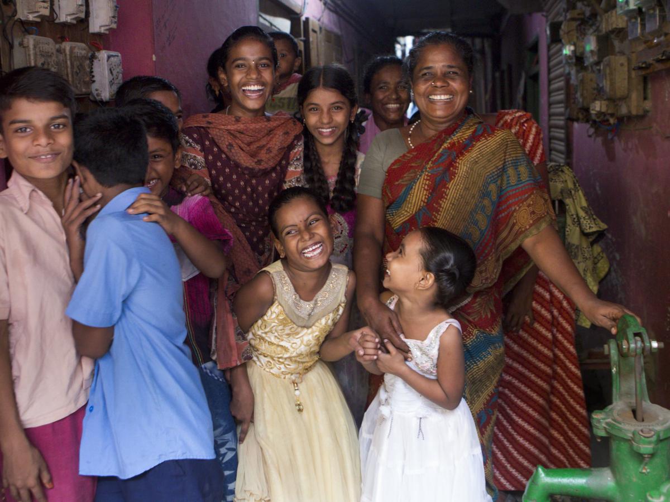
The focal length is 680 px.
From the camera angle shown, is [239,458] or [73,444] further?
[239,458]

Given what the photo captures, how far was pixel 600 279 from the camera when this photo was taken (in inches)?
138

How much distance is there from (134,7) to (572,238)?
7.57ft

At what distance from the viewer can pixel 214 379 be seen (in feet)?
7.46

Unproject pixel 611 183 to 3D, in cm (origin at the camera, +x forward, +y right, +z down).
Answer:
(435, 177, -43)

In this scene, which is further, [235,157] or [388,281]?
[235,157]

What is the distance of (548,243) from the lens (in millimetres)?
2186

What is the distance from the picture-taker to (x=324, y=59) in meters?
6.73

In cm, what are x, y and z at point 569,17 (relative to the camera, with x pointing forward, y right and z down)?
(529, 183, -183)

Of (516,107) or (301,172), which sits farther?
(516,107)

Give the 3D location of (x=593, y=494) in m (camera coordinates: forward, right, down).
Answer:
(1.44, 0.55, 0.52)

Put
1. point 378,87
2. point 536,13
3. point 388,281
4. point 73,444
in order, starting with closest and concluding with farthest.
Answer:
1. point 73,444
2. point 388,281
3. point 378,87
4. point 536,13

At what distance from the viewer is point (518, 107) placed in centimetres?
983

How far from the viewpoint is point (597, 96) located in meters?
4.46

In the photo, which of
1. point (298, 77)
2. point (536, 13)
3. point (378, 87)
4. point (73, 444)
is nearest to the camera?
point (73, 444)

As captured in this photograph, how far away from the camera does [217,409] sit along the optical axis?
2219 millimetres

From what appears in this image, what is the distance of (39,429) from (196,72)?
236 centimetres

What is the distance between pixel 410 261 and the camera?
2.03m

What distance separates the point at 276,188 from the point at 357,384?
2.83 feet

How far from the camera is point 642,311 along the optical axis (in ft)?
12.1

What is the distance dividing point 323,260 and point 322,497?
0.76m

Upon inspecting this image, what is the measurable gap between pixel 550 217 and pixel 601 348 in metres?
1.78

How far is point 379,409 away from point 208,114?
1.30 meters
